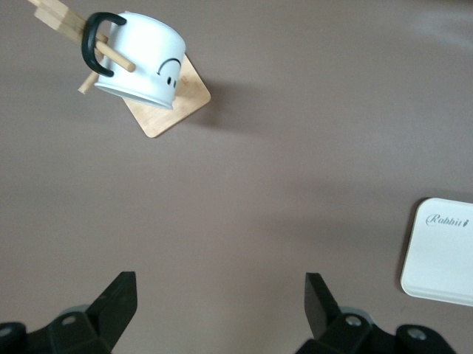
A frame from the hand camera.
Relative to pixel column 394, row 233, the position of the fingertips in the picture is lower.
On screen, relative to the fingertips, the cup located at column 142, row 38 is higher.
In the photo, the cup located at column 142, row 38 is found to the left of the gripper.
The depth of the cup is 31.1 cm.
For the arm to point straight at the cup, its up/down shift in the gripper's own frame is 20.4 cm up.
